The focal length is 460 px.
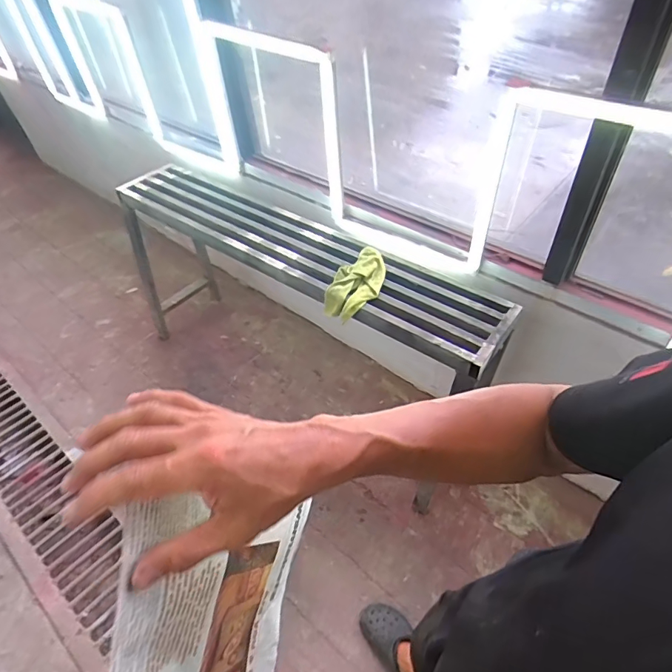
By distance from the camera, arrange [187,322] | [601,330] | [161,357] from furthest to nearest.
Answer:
1. [187,322]
2. [161,357]
3. [601,330]

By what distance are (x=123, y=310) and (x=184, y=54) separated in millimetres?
1218

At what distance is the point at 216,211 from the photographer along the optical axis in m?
1.574

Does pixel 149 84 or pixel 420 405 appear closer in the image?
pixel 420 405

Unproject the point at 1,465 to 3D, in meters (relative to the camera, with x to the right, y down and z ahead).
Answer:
(-1.276, 0.496, 1.752)

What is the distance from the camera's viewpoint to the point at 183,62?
2.031 metres

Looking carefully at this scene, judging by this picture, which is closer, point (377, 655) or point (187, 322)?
point (377, 655)

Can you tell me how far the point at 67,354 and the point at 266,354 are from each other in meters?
0.905

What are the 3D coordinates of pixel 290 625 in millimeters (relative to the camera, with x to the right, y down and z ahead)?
(-127, 809, 1285)

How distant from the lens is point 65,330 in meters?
2.091

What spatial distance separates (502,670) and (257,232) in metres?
1.311

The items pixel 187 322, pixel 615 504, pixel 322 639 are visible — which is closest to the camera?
pixel 615 504

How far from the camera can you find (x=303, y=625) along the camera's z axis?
1287 millimetres

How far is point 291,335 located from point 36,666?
137.0cm

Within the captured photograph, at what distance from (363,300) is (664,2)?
766 millimetres

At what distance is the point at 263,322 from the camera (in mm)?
2130

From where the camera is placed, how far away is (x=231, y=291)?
7.839 ft

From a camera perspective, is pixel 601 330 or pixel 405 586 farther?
pixel 405 586

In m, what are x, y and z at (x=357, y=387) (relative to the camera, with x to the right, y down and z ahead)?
(0.085, 0.207, 1.846)

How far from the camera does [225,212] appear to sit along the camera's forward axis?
1564 millimetres

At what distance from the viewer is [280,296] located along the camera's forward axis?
222.7cm

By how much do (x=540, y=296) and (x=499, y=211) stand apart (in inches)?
65.26

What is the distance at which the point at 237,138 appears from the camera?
69.55 inches
